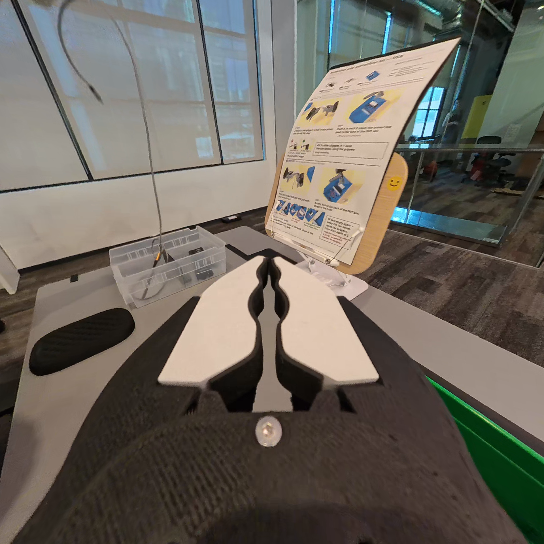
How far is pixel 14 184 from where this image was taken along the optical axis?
82.32 inches

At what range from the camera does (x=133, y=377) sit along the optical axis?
0.214 ft

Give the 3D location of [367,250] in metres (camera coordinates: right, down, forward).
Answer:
(0.183, -0.041, 0.440)

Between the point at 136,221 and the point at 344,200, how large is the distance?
2933 millimetres

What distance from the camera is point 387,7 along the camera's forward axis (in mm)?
3893

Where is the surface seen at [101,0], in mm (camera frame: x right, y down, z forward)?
(-1514, -2411, 2024)

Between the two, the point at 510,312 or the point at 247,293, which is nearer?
the point at 247,293

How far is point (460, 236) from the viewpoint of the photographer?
2479 millimetres

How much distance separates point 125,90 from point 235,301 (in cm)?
327.2

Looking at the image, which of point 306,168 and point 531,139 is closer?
point 306,168

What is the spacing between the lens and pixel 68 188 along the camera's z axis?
2287 mm

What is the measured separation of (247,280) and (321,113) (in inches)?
22.47

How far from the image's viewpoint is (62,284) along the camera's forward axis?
0.72 metres

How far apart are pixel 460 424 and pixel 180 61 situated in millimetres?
3579

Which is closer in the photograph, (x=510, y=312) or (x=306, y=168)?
(x=306, y=168)

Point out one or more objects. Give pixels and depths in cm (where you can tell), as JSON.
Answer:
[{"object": "illustrated instruction sheet", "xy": [347, 153], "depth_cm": 46.1}, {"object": "orange-tipped plug", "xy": [157, 259]}, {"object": "green bin", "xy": [500, 459], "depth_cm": 24.3}, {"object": "desk", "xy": [70, 406], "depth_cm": 38.5}, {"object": "wooden stand", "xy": [388, 218], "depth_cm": 41.2}]

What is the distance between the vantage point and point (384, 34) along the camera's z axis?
412.6cm

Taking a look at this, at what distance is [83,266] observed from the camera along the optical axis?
7.783 ft
